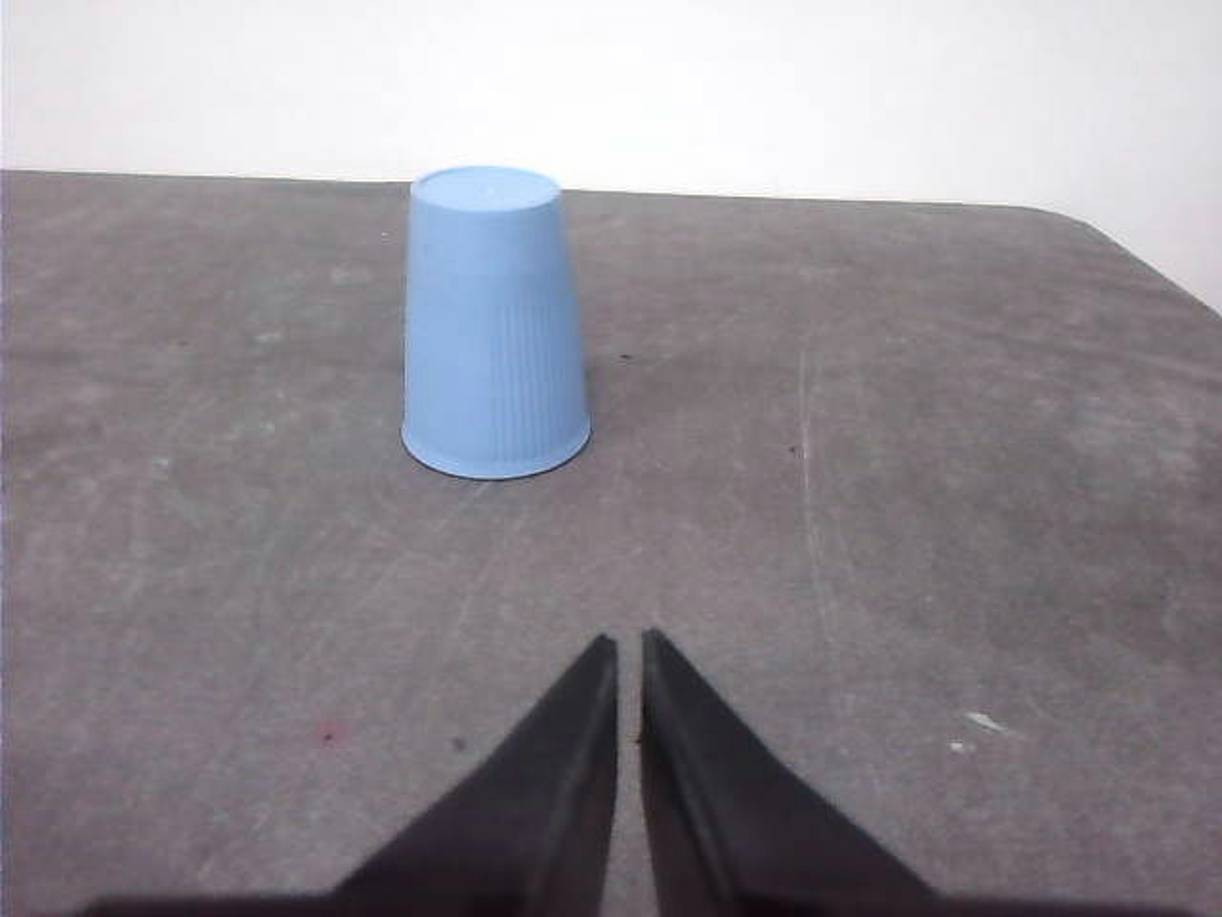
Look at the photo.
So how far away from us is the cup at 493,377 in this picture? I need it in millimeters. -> 335 millimeters
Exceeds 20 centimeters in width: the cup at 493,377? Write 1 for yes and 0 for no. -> 0
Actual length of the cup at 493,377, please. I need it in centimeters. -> 12.3 centimeters
